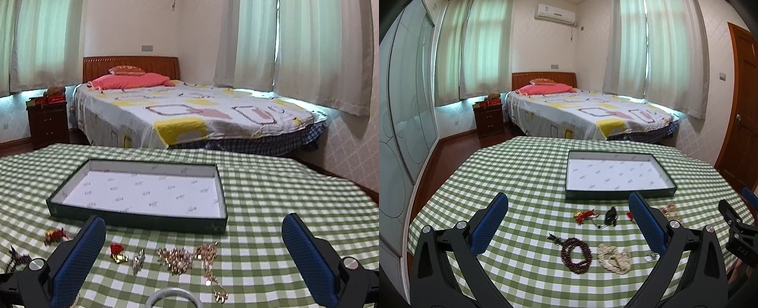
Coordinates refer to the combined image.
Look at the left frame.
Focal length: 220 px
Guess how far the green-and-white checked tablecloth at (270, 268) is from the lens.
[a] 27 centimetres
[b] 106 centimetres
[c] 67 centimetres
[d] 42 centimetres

[a]

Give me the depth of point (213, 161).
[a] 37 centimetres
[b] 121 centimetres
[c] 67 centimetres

[c]

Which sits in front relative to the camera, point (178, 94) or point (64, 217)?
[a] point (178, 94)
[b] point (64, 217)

[b]

